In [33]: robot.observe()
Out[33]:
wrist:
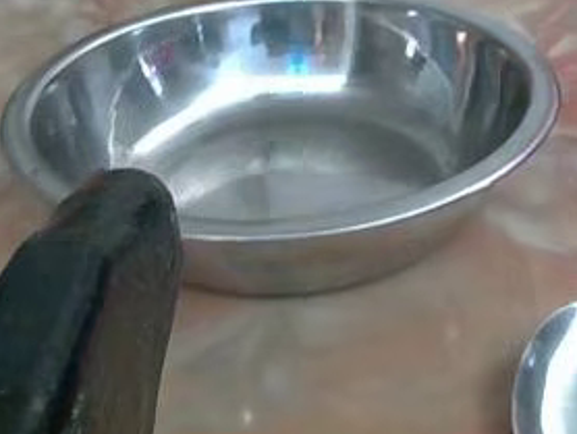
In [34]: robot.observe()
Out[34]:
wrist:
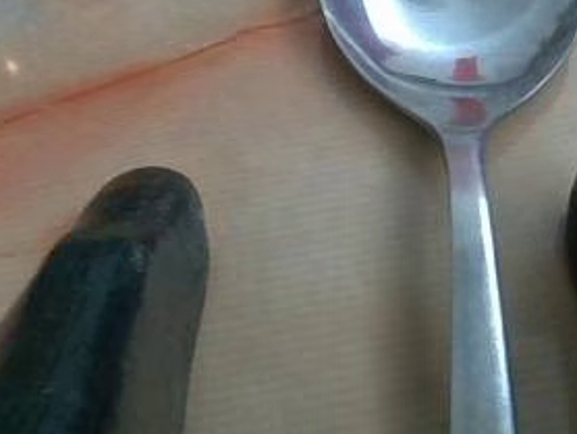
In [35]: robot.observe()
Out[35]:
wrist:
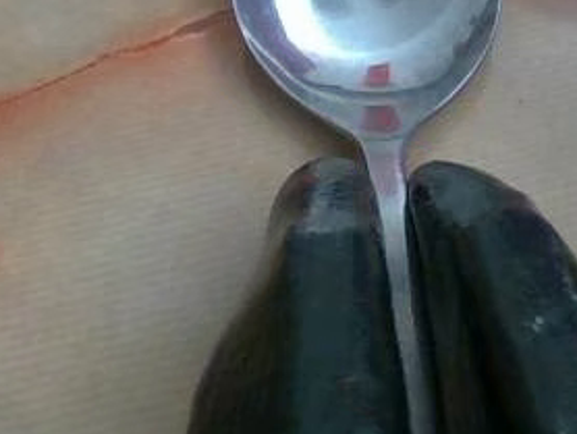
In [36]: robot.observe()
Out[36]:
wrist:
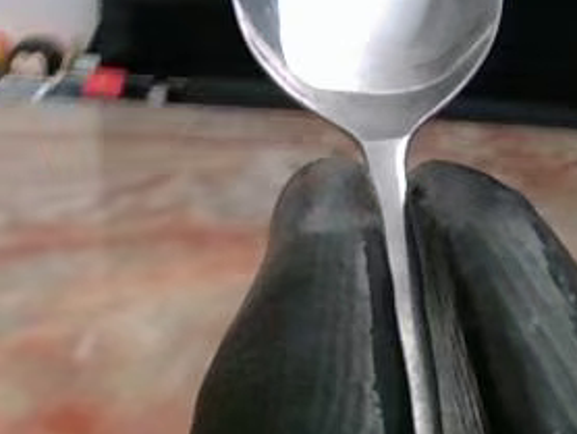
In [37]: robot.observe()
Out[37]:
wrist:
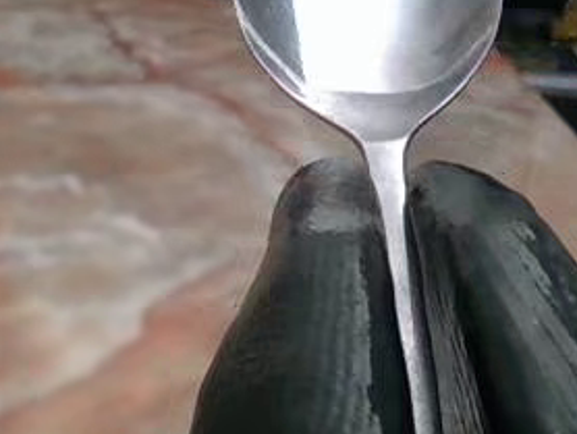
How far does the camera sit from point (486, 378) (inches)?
about 2.7 inches
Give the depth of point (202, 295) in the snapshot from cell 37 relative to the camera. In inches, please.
about 14.1 inches
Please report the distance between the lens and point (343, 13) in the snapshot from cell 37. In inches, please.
about 4.7 inches
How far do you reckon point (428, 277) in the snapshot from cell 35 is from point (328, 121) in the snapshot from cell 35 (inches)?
about 1.5 inches
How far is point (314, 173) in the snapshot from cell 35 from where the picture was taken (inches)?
about 3.9 inches
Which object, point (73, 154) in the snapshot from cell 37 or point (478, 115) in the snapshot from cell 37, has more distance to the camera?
point (478, 115) in the snapshot from cell 37
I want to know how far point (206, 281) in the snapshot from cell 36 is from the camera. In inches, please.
about 20.8 inches
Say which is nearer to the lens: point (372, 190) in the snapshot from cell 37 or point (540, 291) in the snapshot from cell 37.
point (540, 291) in the snapshot from cell 37
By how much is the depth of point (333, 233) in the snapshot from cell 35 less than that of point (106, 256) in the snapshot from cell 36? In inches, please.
18.8 inches
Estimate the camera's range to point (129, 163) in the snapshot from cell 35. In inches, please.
about 4.6 inches
